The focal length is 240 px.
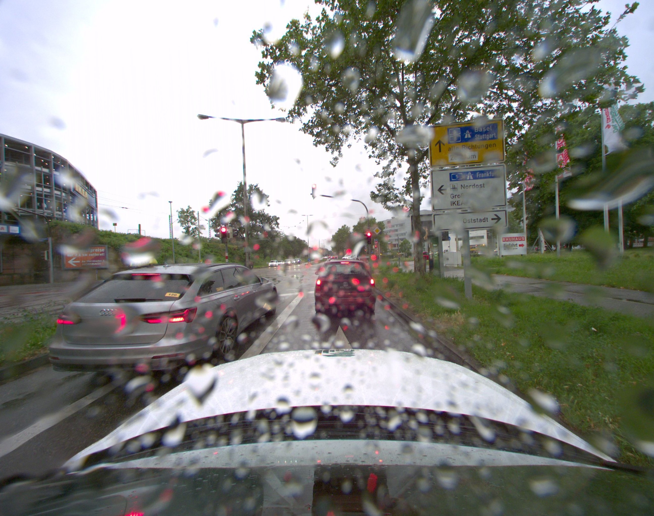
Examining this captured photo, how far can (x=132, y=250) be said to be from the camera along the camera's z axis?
32.2 m

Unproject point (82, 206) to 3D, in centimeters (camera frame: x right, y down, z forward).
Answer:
(-7500, -1487, 7377)

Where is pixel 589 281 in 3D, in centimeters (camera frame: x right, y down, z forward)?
(983, 93, 933)

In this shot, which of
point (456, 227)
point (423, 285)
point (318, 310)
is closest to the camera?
point (318, 310)

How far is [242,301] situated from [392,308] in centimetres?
437

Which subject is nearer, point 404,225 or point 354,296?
point 354,296

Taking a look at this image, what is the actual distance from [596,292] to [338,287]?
825 centimetres

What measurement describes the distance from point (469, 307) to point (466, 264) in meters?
18.2

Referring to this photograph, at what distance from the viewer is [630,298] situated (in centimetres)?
658

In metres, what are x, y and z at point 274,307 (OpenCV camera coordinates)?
(-1.58, 1.41, 6.81)

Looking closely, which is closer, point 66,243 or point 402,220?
point 402,220

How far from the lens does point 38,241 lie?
27.6 metres

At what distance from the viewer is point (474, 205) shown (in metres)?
6.66

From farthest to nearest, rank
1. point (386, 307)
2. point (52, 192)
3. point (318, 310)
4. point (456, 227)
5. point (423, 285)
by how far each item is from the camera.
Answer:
point (52, 192) → point (423, 285) → point (386, 307) → point (456, 227) → point (318, 310)

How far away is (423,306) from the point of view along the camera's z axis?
698 centimetres

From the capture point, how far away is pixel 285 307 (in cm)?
740

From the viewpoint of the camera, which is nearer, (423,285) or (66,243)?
(423,285)

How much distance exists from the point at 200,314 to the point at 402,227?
5.69 metres

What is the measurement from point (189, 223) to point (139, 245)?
37.6ft

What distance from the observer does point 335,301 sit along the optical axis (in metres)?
6.14

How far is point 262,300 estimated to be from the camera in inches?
220

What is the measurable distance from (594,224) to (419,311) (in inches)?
1646

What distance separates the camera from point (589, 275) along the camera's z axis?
10.1 m
